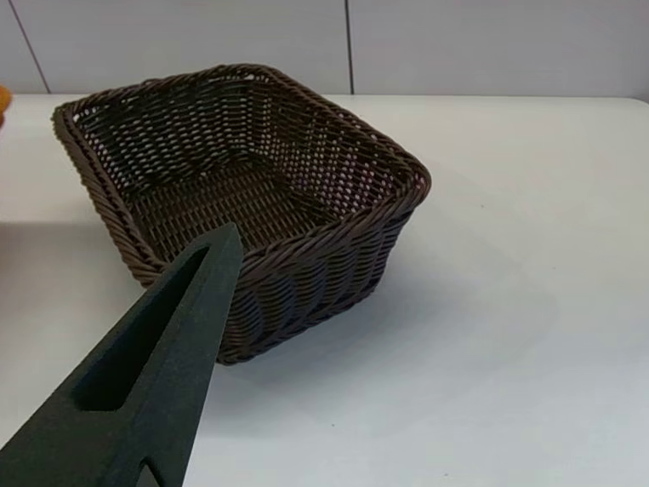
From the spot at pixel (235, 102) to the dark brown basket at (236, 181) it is 7.7 cm.
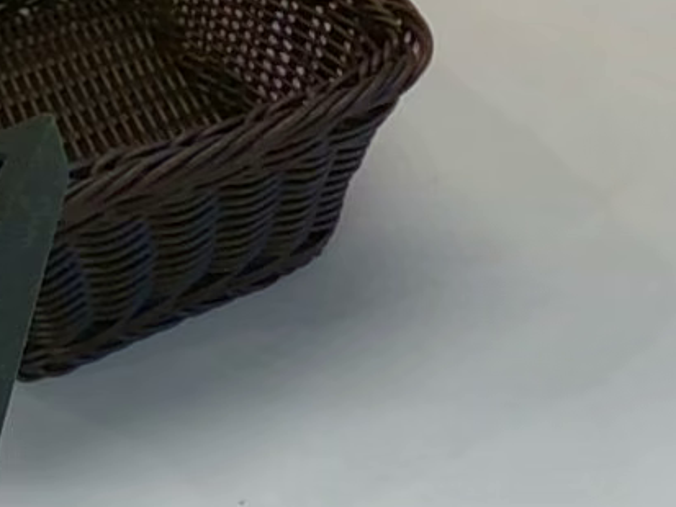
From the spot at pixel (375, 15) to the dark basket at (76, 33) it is 20.1 cm.
